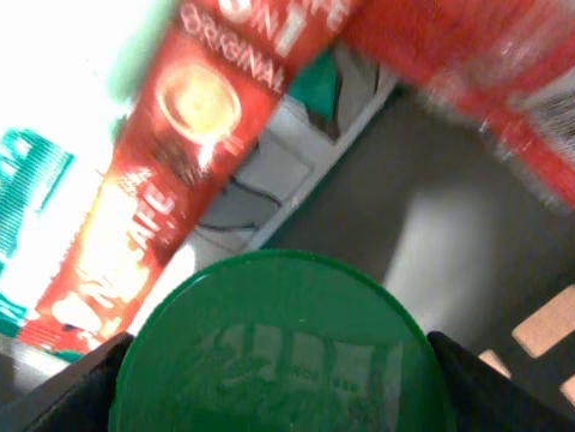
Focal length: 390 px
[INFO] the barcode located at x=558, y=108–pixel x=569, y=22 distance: 23 mm
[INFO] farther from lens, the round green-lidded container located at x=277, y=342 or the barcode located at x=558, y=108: the barcode
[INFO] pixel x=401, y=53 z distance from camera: 95 mm
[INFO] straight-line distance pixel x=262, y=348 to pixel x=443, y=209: 85 mm
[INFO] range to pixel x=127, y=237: 108 mm
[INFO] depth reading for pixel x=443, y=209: 132 mm
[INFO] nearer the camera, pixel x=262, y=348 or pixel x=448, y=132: pixel x=262, y=348
